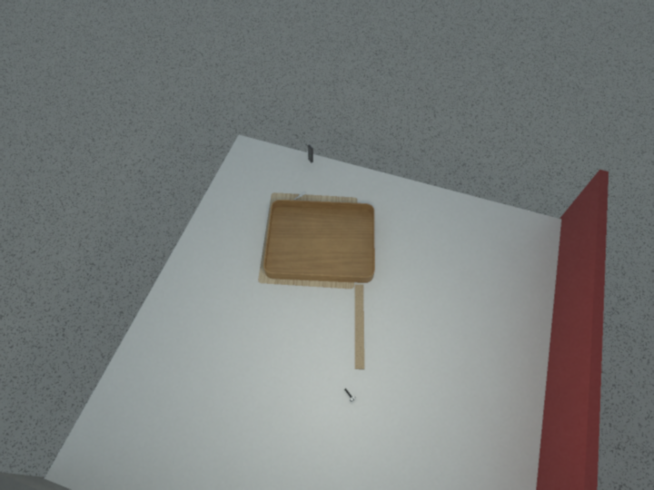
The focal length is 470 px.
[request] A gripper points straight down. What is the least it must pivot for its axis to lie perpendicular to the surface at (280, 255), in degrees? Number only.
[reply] 0
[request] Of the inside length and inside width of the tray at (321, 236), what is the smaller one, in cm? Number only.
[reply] 20.7
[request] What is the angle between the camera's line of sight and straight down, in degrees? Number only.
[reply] 30
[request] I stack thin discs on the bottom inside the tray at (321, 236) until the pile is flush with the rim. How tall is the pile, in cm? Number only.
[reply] 2.8
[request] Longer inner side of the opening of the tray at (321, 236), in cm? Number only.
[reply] 26.0
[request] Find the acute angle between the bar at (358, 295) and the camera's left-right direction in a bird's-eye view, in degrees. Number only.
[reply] 88
